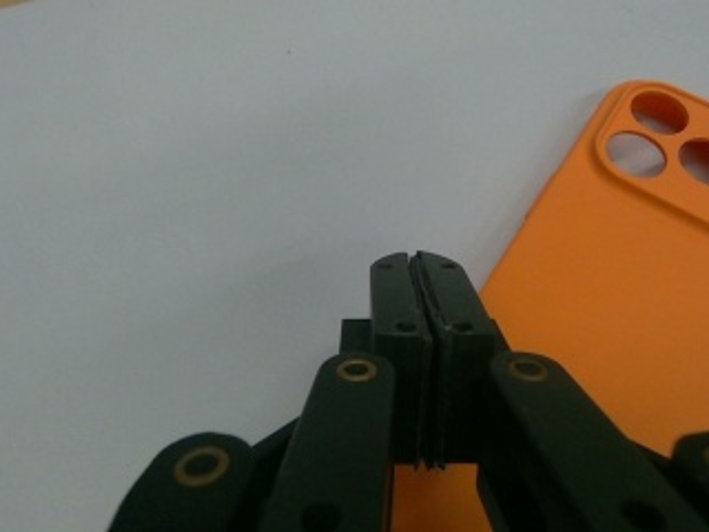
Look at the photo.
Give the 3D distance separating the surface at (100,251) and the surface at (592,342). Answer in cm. 13.7
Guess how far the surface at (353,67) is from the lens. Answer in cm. 17.2
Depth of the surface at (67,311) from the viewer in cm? 13.4
